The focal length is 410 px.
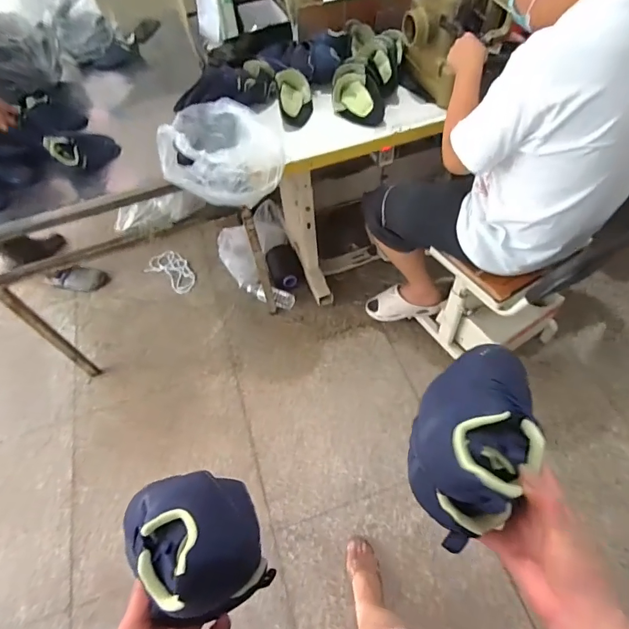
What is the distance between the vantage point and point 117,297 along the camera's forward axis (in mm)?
1899

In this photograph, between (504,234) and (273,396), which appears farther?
(273,396)

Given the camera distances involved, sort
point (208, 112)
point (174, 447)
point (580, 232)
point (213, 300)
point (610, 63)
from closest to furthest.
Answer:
point (610, 63), point (580, 232), point (208, 112), point (174, 447), point (213, 300)

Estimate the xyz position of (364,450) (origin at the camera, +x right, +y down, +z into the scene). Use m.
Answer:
(0.171, 0.464, 1.396)

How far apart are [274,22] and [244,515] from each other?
1664 millimetres

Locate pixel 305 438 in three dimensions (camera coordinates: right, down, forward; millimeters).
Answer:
(-33, 437, 1449)

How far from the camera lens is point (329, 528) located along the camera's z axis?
1276mm

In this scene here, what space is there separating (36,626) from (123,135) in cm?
173.4

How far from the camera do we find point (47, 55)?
1.34 m

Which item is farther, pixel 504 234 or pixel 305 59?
pixel 305 59

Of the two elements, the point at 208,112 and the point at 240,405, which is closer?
the point at 208,112

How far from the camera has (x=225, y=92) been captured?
1246mm

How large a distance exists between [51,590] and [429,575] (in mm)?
1133

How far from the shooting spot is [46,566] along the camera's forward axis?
130.7 centimetres

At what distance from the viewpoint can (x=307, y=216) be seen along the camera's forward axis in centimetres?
148.1

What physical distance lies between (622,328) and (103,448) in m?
2.00

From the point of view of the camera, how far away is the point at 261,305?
69.93 inches

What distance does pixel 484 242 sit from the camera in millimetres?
1072

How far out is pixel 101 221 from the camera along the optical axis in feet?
6.86

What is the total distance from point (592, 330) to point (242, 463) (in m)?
1.45

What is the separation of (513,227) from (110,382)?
1.50 metres

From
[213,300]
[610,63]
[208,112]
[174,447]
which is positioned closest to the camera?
[610,63]

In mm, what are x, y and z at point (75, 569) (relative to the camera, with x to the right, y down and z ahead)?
(-733, 783, 1278)
